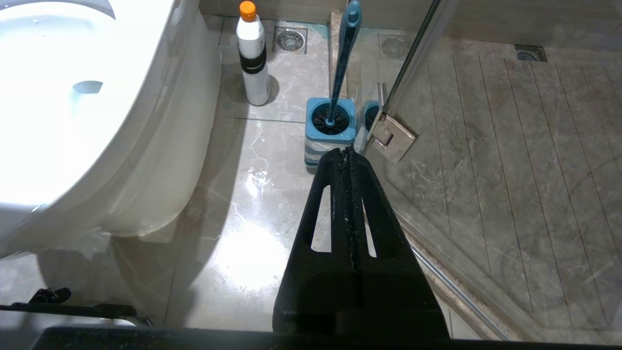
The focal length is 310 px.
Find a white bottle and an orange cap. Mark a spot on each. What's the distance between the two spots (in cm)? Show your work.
White bottle: pixel (251, 37), depth ≈ 64.2 cm
Orange cap: pixel (245, 15), depth ≈ 61.3 cm
Difference in the image plane ≈ 3.1 cm
Depth difference = 64.2 − 61.3 = 2.9 cm
Straight-line distance = √(difference in the image plane² + depth difference²) = √(3.1² + 2.9²) = 4.2 cm
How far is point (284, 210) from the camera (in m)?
0.734
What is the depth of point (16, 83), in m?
0.512
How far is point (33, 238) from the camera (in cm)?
33.5
